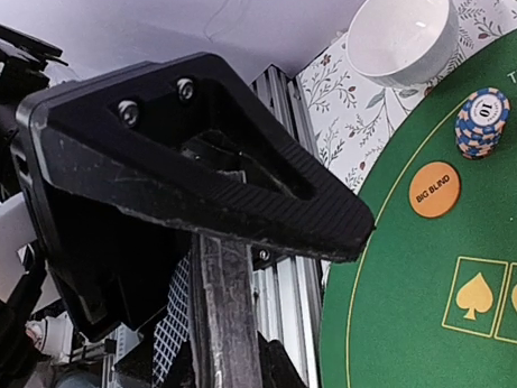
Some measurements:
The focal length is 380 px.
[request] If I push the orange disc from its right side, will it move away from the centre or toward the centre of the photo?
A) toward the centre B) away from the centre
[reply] A)
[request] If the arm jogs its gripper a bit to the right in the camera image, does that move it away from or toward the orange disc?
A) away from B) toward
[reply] B)
